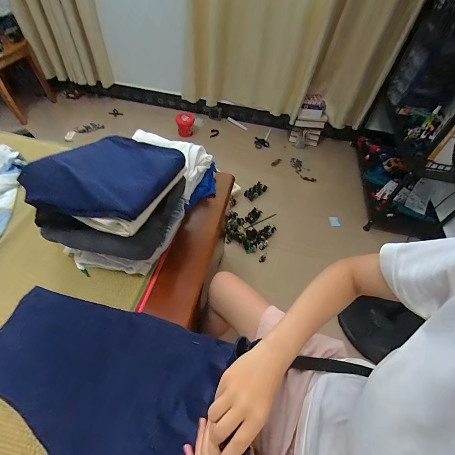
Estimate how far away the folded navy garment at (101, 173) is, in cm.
56.8
